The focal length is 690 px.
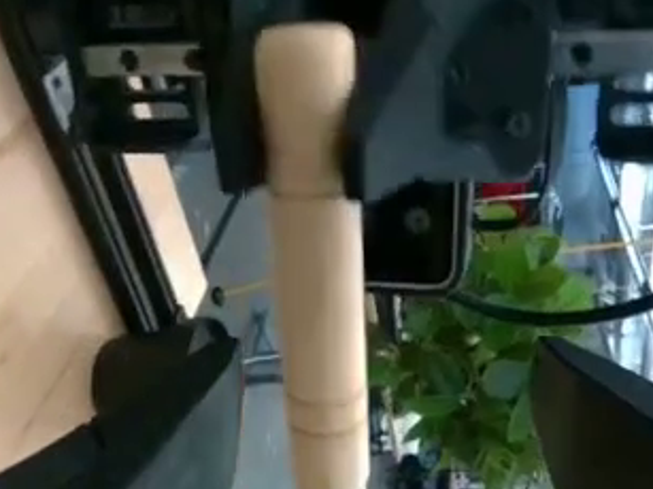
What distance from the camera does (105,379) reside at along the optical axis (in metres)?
0.587

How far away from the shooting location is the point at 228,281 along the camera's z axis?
3050 millimetres

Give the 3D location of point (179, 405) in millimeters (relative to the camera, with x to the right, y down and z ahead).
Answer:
(-17, 19, 79)

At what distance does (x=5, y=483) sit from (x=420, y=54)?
9.4 centimetres

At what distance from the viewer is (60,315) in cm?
53.5

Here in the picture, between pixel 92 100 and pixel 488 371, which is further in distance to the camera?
pixel 488 371

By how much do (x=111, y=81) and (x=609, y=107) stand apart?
5.53 inches

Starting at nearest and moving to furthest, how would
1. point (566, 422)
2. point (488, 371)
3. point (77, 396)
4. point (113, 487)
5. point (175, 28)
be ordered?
point (113, 487)
point (566, 422)
point (175, 28)
point (488, 371)
point (77, 396)

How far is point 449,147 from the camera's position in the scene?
0.146m

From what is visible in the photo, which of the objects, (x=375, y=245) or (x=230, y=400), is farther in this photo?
(x=375, y=245)

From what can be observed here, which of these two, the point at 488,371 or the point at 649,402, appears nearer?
the point at 649,402

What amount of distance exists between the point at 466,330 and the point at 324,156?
0.389m

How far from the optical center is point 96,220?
56.7cm

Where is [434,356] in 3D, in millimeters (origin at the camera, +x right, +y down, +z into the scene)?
(77, 80, 493)

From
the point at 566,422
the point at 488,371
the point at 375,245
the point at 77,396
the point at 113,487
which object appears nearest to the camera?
the point at 113,487

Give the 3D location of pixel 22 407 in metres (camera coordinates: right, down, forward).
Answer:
(-0.218, 0.116, 0.488)

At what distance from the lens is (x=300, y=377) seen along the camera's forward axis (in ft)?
0.424

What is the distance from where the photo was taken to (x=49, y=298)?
525 millimetres

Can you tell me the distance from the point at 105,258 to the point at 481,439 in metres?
0.341

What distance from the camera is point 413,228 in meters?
0.214

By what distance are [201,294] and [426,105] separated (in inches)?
26.22

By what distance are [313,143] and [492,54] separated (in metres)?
0.057

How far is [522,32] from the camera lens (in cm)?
15.0
